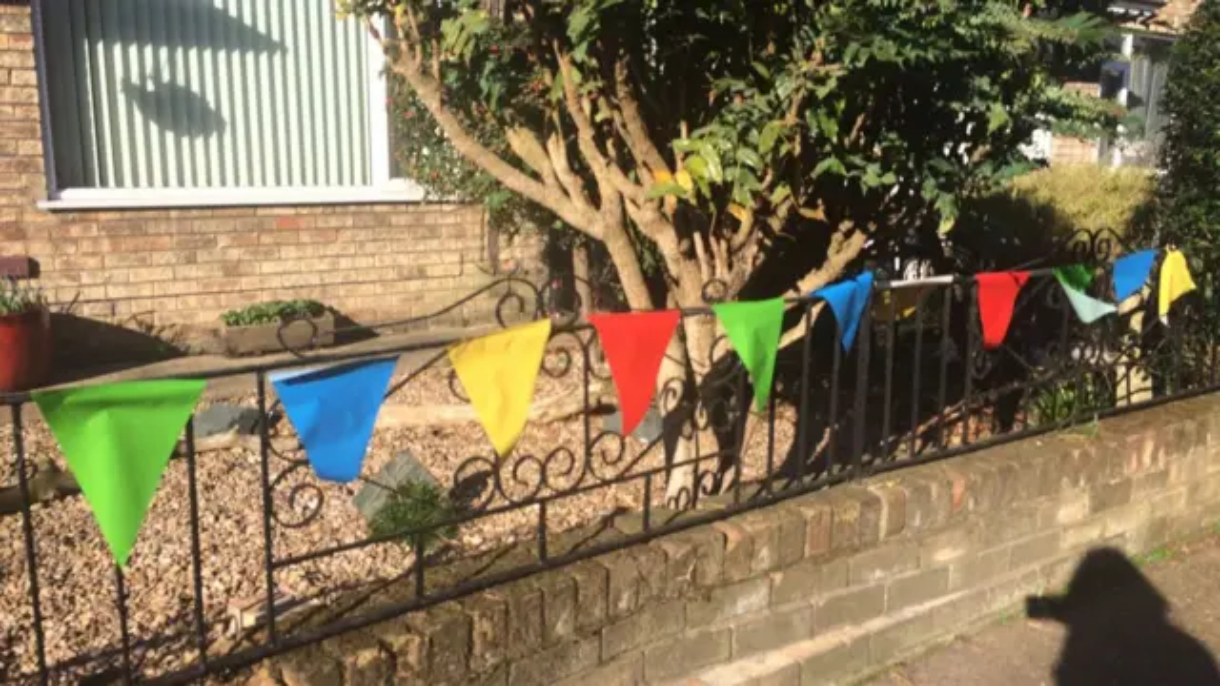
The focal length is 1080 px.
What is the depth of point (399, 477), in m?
4.15
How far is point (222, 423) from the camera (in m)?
4.82
